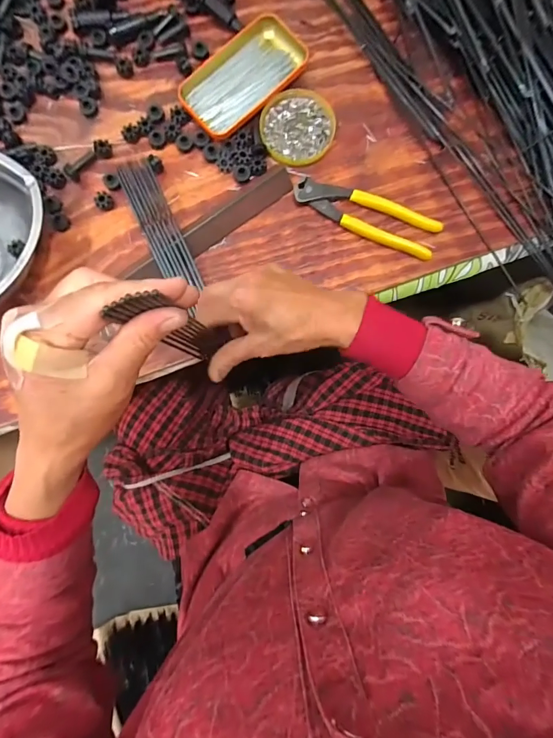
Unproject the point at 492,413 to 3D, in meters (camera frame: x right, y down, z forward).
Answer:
(0.178, 0.037, 0.320)

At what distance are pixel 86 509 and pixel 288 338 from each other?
0.662ft

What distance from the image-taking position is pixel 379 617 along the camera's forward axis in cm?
21.6

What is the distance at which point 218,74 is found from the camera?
452 millimetres

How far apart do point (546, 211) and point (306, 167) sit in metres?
0.275

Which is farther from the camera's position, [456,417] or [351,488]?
[351,488]

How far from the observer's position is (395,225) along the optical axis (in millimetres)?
445

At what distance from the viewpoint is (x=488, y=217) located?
44.3cm

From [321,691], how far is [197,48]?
0.601 metres

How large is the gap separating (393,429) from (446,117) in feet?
1.281

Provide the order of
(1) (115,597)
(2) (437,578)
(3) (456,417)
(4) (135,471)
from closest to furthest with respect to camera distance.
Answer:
(2) (437,578), (3) (456,417), (4) (135,471), (1) (115,597)

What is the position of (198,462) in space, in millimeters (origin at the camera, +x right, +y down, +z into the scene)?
(-114, 136, 565)

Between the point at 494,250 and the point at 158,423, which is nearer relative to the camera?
the point at 494,250

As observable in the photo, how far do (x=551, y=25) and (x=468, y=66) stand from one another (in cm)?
8.1

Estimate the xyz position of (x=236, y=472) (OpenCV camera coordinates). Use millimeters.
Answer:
(-58, 149, 559)

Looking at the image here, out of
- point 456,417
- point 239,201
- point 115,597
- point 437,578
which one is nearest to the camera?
point 437,578

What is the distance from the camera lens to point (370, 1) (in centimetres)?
46.9

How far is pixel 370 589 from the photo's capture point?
238 mm

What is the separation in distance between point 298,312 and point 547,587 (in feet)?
0.777

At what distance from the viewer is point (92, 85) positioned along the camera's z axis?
0.440 metres

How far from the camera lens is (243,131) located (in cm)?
44.1

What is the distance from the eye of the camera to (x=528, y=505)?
27.4 centimetres

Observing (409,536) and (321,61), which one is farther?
(321,61)
